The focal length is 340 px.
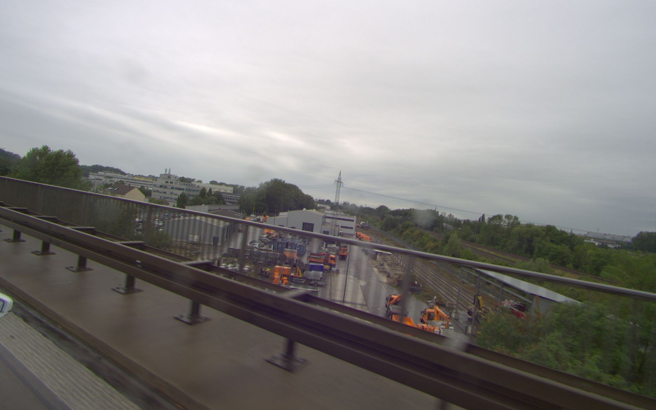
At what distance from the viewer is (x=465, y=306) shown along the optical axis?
208 ft

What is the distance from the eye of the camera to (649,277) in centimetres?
2134

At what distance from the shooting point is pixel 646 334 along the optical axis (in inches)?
755

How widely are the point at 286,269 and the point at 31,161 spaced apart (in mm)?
43860

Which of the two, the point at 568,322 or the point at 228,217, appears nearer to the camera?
the point at 228,217

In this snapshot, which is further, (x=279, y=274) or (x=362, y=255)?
(x=279, y=274)

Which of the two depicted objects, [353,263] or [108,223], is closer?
[353,263]

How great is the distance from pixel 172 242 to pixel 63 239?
1354 millimetres

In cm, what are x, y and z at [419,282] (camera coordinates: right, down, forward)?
(1974, 1438, 7432)

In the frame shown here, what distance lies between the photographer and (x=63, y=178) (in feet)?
174

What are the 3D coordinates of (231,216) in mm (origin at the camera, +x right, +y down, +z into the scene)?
(-1344, 27, 4619)

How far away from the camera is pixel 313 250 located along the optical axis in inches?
157

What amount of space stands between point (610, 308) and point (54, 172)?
71.7 meters

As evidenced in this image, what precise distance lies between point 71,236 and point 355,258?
3909 mm

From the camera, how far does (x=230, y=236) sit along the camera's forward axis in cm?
468

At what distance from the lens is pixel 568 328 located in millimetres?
20183

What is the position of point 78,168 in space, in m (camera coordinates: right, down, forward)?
(-42.65, -7.41, 57.22)

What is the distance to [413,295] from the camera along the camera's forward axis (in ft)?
218

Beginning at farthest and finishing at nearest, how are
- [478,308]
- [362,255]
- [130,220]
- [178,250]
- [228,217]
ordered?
[478,308], [130,220], [178,250], [228,217], [362,255]

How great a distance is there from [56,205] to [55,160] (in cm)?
5892

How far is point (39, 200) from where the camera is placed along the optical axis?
824cm

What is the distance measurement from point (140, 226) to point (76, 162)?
209 feet

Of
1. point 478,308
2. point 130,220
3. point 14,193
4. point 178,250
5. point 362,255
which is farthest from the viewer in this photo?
point 478,308
